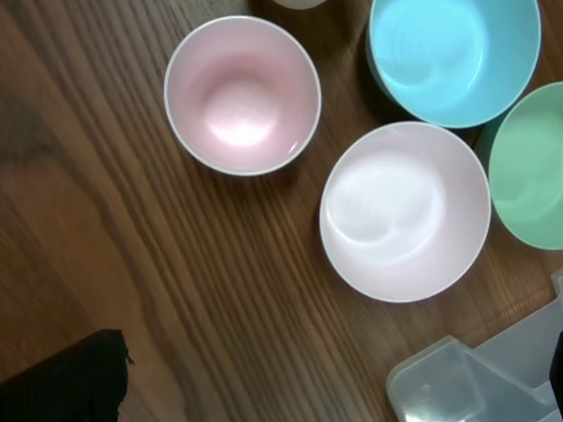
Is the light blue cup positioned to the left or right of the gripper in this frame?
right

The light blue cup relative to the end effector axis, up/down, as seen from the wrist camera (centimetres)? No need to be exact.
up 4cm

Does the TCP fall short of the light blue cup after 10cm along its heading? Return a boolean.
true

